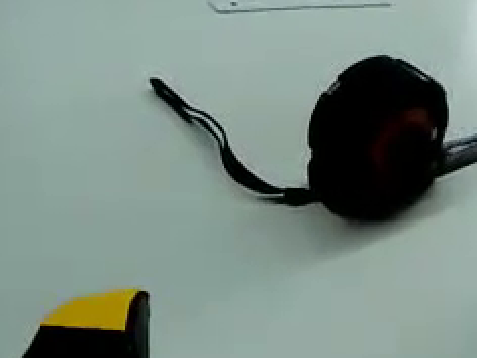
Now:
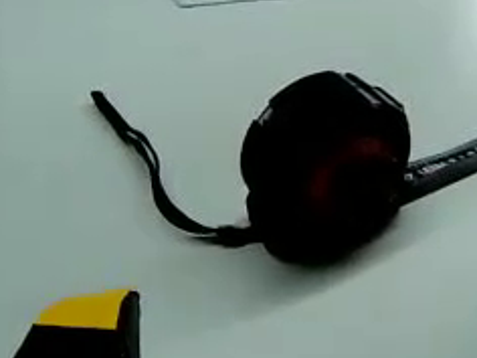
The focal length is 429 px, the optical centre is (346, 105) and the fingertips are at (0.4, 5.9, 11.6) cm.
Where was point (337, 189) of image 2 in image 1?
[390, 155]
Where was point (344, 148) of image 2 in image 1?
[398, 117]
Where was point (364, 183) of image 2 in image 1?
[410, 152]
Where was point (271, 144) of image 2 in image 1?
[338, 112]
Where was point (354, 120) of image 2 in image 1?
[406, 93]
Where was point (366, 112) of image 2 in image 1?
[417, 86]
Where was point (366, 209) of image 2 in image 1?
[408, 175]
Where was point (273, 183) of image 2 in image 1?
[339, 146]
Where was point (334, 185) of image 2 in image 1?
[388, 150]
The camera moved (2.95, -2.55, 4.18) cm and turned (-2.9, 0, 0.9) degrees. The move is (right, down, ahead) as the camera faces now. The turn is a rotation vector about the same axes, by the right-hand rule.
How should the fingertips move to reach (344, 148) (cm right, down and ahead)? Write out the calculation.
In image 1: (398, 117)
Lens distortion: small
Without the rotation = (398, 117) rotated by (2.9, 0, -0.9) degrees = (398, 94)
Disparity in x = 398 - 344 = 54 px
Pixels from centre = 398 - 346 = 52 px
Depth = (focal length * move right - pixels from centre * move ahead) / disparity = (429 * 2.95 - 52 * 4.18) / 54 = (1265.55 - 217.36) / 54 = 1048.19 / 54 = 19.4 cm
Right of the camera = (x - centre x) * depth / focal length = (344 - 346) * 19.4 / 429 = -0.1 cm
Down from the camera = (y - centre y) * depth / focal length = (148 - 105) * 19.4 / 429 = 1.9 cm
Offset = (right, down, depth) - fingertips = (-0.1, 1.9, 19.4) - (0.4, 5.9, 11.6) = (-0.5, -4.0, 7.8) cm
Is that point where the fingertips would close? no
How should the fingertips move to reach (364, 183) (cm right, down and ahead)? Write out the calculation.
In image 1: (410, 152)
Lens distortion: small
Without the rotation = (410, 152) rotated by (2.9, 0, -0.9) degrees = (410, 129)
Disparity in y = 129 - 183 = -54 px
Pixels from centre = 129 - 105 = 24 px
Depth = (focal length * move down - pixels from centre * move ahead) / disparity = (429 * (-2.55) - 24 * 4.18) / (-54) = (-1093.95 - 100.32) / (-54) = -1194.27 / (-54) = 22.1 cm
Right of the camera = (x - centre x) * depth / focal length = (364 - 346) * 22.1 / 429 = 0.9 cm
Down from the camera = (y - centre y) * depth / focal length = (183 - 105) * 22.1 / 429 = 4.0 cm
Offset = (right, down, depth) - fingertips = (0.9, 4.0, 22.1) - (0.4, 5.9, 11.6) = (0.5, -1.9, 10.5) cm
Is that point where the fingertips would close? no
